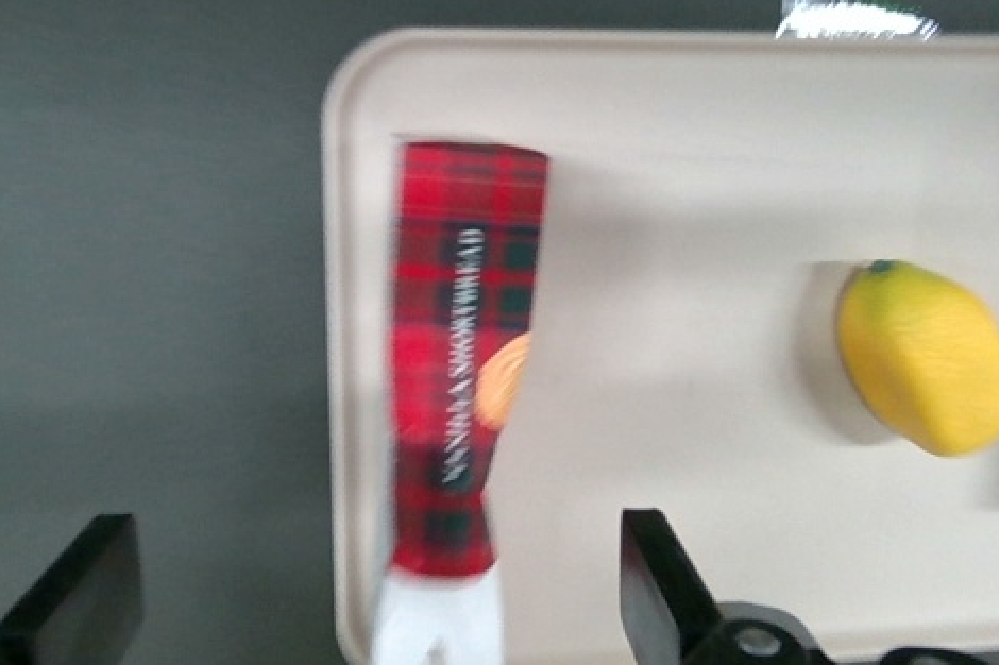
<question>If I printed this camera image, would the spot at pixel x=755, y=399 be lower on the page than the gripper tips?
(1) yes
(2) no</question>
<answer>2</answer>
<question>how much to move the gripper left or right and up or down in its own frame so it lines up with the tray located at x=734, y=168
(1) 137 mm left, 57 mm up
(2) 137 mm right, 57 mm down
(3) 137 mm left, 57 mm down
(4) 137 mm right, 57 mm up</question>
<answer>4</answer>
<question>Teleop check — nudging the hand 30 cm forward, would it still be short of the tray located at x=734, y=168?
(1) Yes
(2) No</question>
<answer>2</answer>
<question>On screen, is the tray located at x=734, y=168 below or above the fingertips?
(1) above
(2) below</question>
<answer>1</answer>
